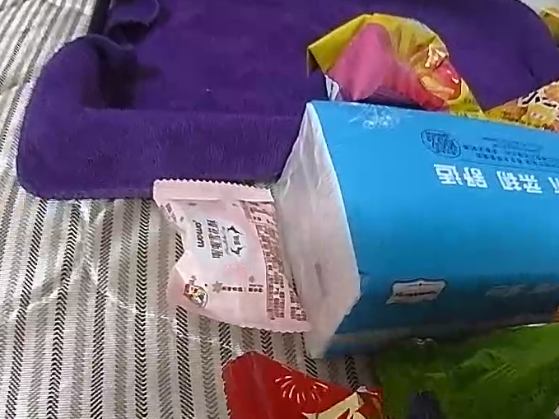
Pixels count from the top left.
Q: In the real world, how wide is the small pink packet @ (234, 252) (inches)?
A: 1.6 in, roughly.
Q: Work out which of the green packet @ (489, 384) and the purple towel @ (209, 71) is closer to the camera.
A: The nearer one is the green packet.
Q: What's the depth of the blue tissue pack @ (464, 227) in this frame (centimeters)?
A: I'd estimate 16.8 cm.
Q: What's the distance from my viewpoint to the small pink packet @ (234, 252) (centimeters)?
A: Close to 18.3 cm.
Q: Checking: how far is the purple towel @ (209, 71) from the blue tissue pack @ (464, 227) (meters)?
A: The distance is about 0.176 m.
